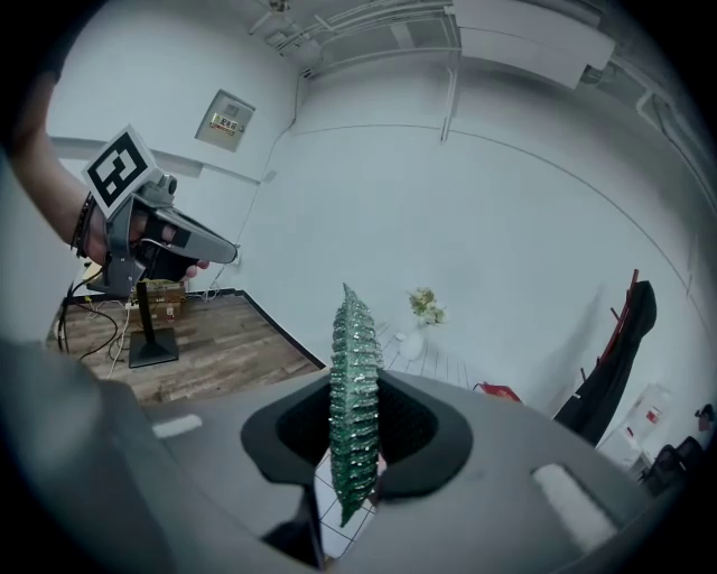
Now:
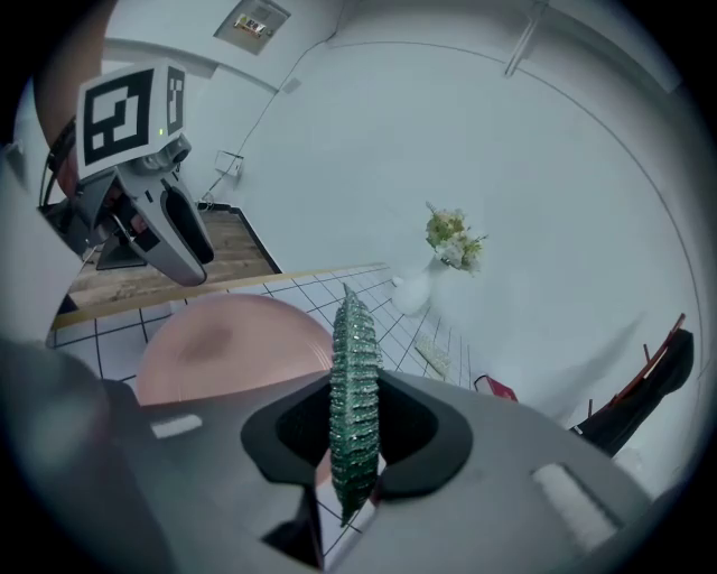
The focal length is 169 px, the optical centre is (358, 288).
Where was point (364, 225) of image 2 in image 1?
[362, 296]
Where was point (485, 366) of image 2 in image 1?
[481, 376]
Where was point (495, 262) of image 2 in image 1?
[465, 300]
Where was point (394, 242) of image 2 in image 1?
[388, 304]
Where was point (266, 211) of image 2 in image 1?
[272, 292]
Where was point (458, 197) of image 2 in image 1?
[426, 261]
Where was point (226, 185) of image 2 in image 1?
[229, 272]
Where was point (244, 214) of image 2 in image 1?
[250, 295]
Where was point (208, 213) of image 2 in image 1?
[218, 299]
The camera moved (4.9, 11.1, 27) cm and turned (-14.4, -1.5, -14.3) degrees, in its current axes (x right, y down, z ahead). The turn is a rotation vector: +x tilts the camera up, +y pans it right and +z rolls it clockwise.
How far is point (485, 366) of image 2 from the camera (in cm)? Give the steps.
Match in image 1: (481, 376)
Lens distortion: too large to triangulate
Depth ≈ 62.0 cm
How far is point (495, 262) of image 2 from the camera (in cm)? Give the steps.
Match in image 1: (465, 300)
Lens distortion: too large to triangulate
Depth ≈ 59.3 cm
